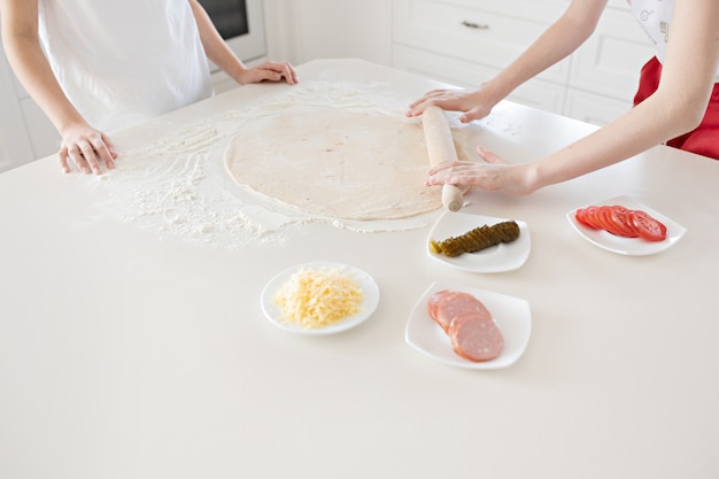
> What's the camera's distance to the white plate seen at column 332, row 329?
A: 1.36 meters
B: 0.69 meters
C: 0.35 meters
A
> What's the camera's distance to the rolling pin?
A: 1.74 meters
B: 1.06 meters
A
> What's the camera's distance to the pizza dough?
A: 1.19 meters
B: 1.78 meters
B
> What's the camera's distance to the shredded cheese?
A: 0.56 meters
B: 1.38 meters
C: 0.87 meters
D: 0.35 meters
B
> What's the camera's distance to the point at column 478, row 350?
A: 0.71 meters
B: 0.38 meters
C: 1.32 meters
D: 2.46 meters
C
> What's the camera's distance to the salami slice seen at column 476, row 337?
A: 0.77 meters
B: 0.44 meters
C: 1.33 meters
C
